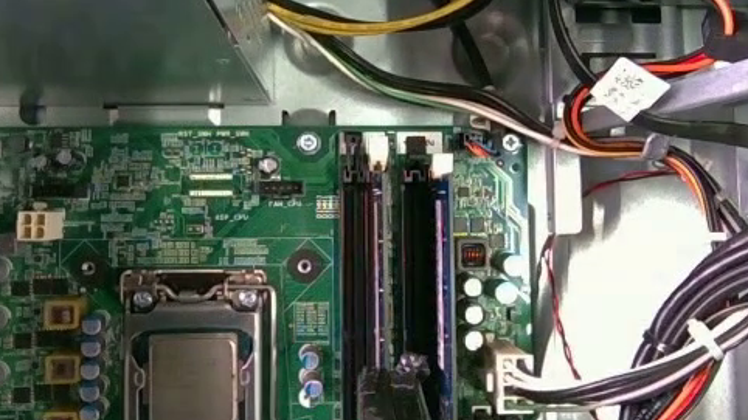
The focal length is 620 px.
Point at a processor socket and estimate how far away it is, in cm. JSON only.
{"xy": [191, 380], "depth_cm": 20.7}
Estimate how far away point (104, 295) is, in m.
0.214
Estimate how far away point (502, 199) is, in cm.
22.3
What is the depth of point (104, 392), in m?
0.208
